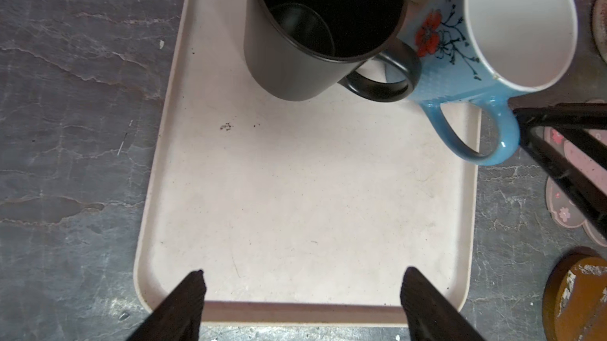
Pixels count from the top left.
the black mug @ (287, 74) lateral offset from the jaws: Left by 0.7 cm.
the smooth round-cornered beige tray @ (296, 204) lateral offset from the jaws: Left by 0.3 cm.
in-hand camera vertical offset from the gripper axis to the black mug @ (287, 74): Up by 4.6 cm.
the smooth round-cornered beige tray @ (296, 204) forward distance from tips along the approach axis: 10.6 cm.
the black mug @ (287, 74) camera range: 15.8 cm.
